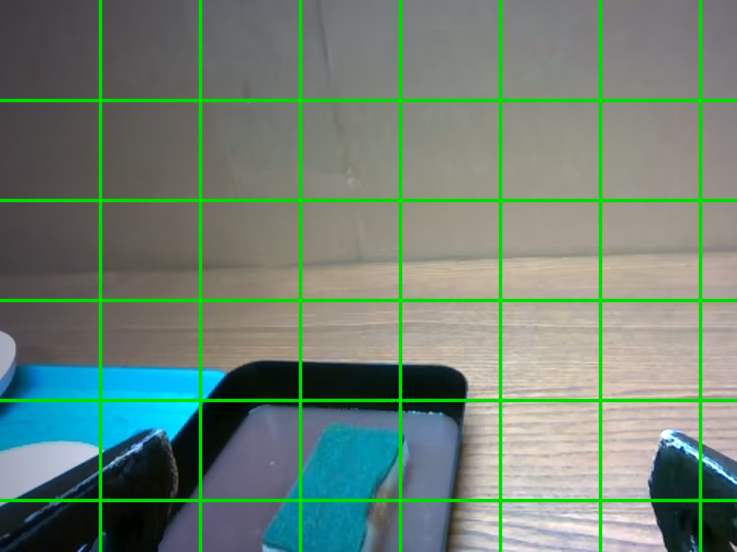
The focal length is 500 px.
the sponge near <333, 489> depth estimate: 28.7 centimetres
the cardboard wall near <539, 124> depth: 52.7 centimetres
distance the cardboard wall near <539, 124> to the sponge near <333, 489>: 42.7 centimetres
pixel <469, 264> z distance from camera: 61.1 centimetres
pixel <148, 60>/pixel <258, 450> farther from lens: Pixel <148, 60>
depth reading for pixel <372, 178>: 60.2 centimetres
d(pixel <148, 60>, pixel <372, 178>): 29.3 centimetres
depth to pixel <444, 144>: 56.2 centimetres
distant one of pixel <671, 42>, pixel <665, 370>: Pixel <671, 42>
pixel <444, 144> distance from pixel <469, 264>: 14.9 centimetres
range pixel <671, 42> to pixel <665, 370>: 32.2 centimetres
